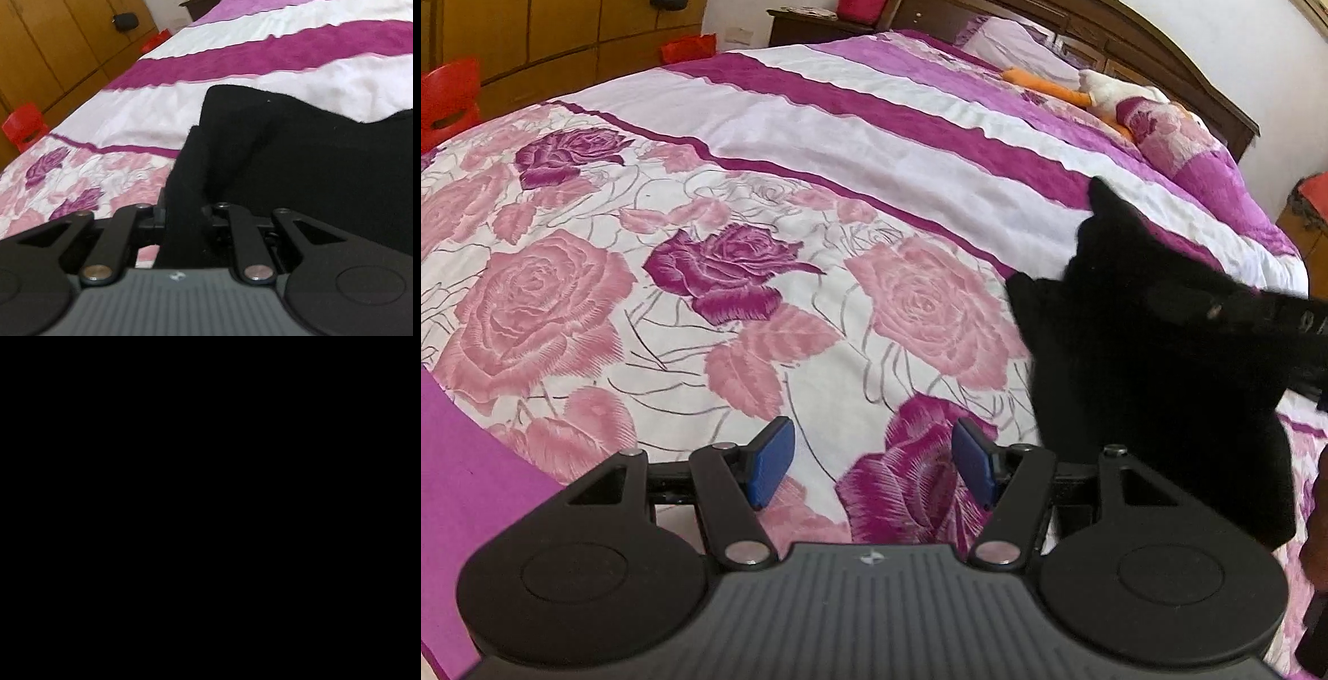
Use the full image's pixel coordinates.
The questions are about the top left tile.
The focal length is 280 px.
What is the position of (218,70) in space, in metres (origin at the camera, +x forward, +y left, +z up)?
(0.519, -0.026, 0.191)

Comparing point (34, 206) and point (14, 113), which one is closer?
point (34, 206)

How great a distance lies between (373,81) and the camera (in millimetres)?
271

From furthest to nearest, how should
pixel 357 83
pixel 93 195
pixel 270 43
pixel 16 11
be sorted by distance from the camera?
pixel 16 11, pixel 270 43, pixel 93 195, pixel 357 83

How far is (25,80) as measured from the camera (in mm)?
1489

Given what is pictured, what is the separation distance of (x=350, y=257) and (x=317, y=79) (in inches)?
12.39

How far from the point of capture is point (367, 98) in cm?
26.1

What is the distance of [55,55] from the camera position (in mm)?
1640

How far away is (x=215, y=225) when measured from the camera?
97 millimetres

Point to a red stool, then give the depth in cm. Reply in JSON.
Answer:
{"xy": [25, 126], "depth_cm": 142.0}

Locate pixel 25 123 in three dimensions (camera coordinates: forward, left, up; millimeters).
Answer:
(1424, 1113, 242)

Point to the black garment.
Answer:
(323,165)

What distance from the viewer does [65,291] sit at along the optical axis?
0.049 metres

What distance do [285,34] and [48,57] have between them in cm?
174.9

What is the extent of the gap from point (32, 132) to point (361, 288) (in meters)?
1.834

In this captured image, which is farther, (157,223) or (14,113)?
(14,113)

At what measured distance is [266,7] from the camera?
810 mm

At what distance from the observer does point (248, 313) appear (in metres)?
0.049

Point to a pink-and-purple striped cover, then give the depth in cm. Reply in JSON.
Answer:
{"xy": [341, 39], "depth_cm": 39.7}

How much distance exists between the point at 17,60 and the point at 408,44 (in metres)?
1.993
